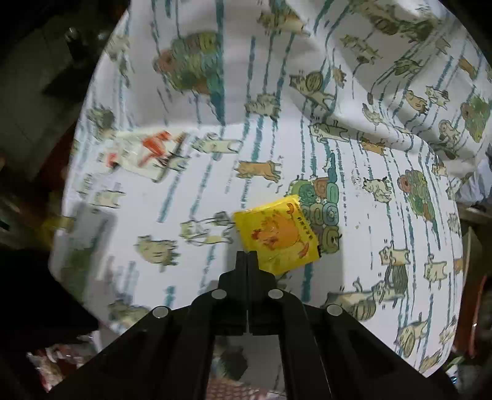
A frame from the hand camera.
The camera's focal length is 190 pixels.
Prompt: Please report the distance between the lens and the cat-print cloth seen at (217, 109). In centimetres, please.
Response: Approx. 19.1 centimetres.

Prompt: Give me the range from the camera to the yellow chicken wrapper. In centimetres, please.
Response: Approx. 15.0 centimetres.

Prompt: I'd like to know the distance between the yellow chicken wrapper seen at (275, 230) and the cat-print cloth seen at (217, 109). In centimetres, please.
Response: Approx. 14.6 centimetres.

Prompt: is the yellow chicken wrapper over 7.9 centimetres wide
True or false?
Response: False.

